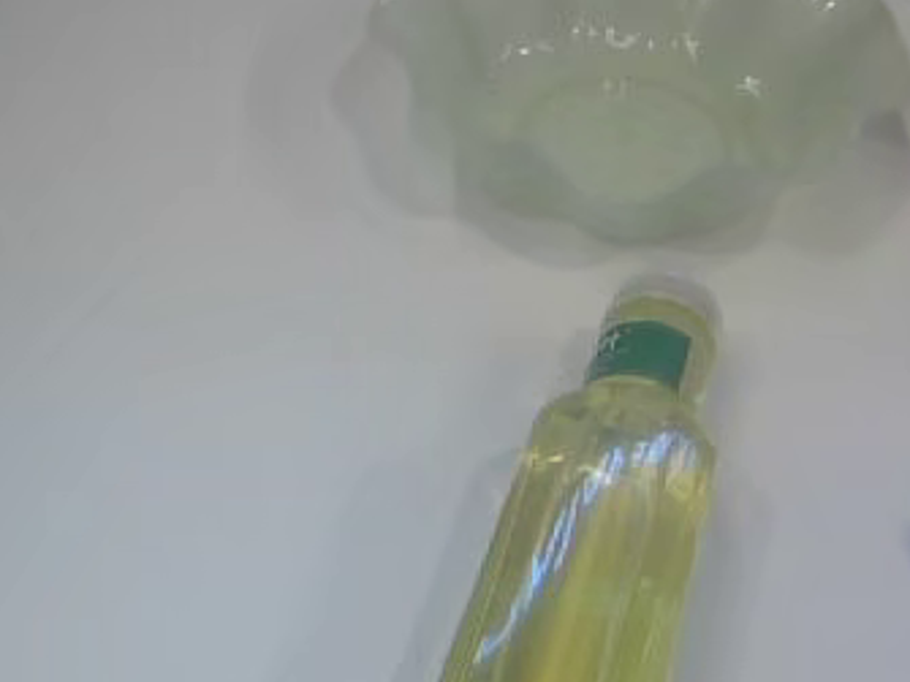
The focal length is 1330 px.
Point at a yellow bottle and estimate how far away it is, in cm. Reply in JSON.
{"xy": [588, 593], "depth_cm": 36.9}
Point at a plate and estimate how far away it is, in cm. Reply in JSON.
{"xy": [631, 74], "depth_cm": 61.4}
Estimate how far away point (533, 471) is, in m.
0.401
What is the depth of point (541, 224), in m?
0.554
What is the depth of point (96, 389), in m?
0.483
